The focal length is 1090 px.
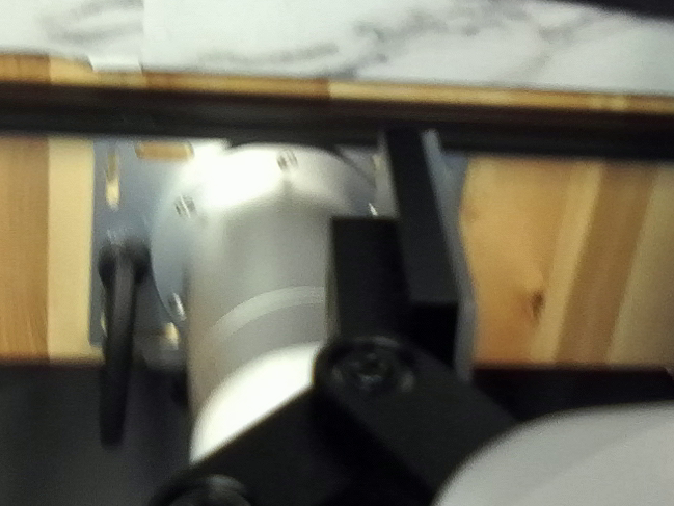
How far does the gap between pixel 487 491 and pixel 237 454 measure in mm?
34

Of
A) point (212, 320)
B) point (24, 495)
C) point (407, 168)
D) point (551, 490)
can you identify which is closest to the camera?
point (551, 490)

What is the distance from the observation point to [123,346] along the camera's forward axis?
21.92 inches

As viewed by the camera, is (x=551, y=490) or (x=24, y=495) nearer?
(x=551, y=490)

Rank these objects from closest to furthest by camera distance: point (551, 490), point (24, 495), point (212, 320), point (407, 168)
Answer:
point (551, 490), point (407, 168), point (212, 320), point (24, 495)

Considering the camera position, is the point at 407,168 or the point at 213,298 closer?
the point at 407,168

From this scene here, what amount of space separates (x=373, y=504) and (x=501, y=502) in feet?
0.097

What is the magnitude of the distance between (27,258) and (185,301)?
0.296 ft

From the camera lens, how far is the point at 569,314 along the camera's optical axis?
24.57 inches

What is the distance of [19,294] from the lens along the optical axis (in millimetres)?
563

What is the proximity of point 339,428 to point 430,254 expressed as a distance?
0.077ft

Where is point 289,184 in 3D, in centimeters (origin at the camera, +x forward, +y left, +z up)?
(49.0, 2.2, 3.1)

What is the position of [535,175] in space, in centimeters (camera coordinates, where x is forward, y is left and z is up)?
(57.2, -10.2, 4.1)

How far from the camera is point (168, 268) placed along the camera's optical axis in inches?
21.87

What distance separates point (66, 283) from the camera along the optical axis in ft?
1.848

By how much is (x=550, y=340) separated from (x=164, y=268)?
0.737 ft

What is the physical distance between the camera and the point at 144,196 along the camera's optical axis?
539 millimetres

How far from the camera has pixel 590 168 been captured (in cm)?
57.6

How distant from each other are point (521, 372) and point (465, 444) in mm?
566

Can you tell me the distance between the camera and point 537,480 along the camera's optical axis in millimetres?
78

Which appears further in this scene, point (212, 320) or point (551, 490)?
point (212, 320)

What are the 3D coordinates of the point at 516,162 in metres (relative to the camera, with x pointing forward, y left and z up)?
(0.567, -0.092, 0.047)

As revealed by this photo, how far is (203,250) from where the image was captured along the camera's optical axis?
1.599 feet
